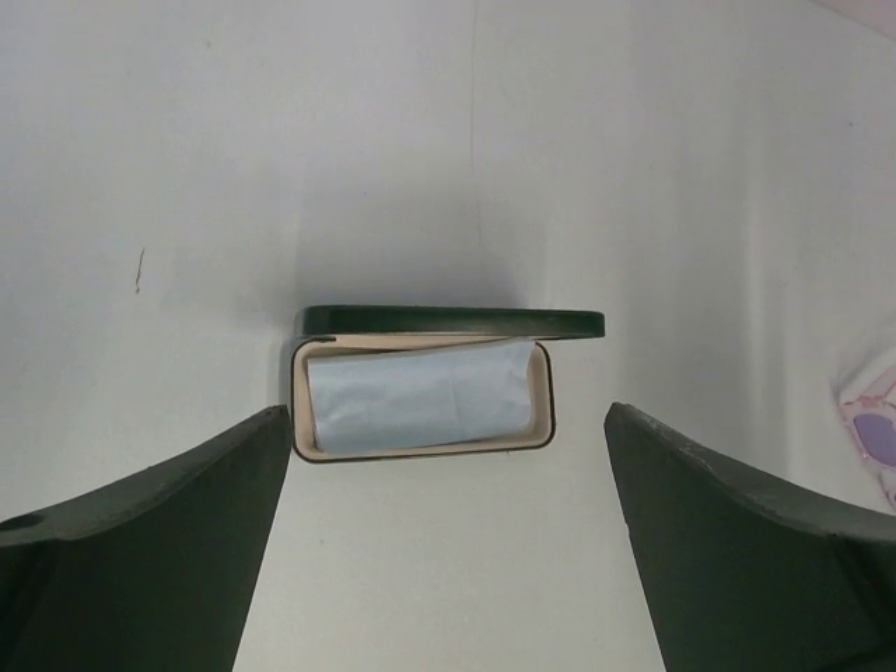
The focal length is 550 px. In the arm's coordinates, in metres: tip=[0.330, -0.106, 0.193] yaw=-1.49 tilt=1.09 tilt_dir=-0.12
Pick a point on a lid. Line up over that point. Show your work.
Lid: at (322, 321)
Going straight down, the gripper lands at: (340, 421)
Offset right in the picture ~ -0.022 m
Offset up in the picture ~ 0.042 m
Picture right, in the arm's axes = (cos(yaw), sin(yaw)) = (cos(-1.49), sin(-1.49)) = (0.081, -0.997)
Picture up, in the arm's axes = (-sin(yaw), cos(yaw)) = (0.997, 0.081)
Move = offset right * picture right + offset up * picture up = -0.022 * (0.081, -0.997) + 0.042 * (0.997, 0.081) = (0.040, 0.025) m
Target = tip + move = (0.330, -0.106) + (0.040, 0.025) = (0.370, -0.081) m
Length of the move = sqrt(0.040**2 + 0.025**2) = 0.047 m
Lined up to begin with (within 0.02 m)? 0.047 >= 0.02, so no
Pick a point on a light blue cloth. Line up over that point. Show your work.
Light blue cloth: at (443, 395)
Going straight down, the gripper lands at: (340, 421)
Offset right in the picture ~ 0.062 m
Offset up in the picture ~ 0.016 m
Picture right, in the arm's axes = (cos(yaw), sin(yaw)) = (cos(-1.49), sin(-1.49)) = (0.081, -0.997)
Picture up, in the arm's axes = (-sin(yaw), cos(yaw)) = (0.997, 0.081)
Move = offset right * picture right + offset up * picture up = 0.062 * (0.081, -0.997) + 0.016 * (0.997, 0.081) = (0.021, -0.061) m
Target = tip + move = (0.330, -0.106) + (0.021, -0.061) = (0.351, -0.167) m
Length of the move = sqrt(0.021**2 + (-0.061)**2) = 0.065 m
Lined up to begin with (within 0.02 m)? 0.065 >= 0.02, so no
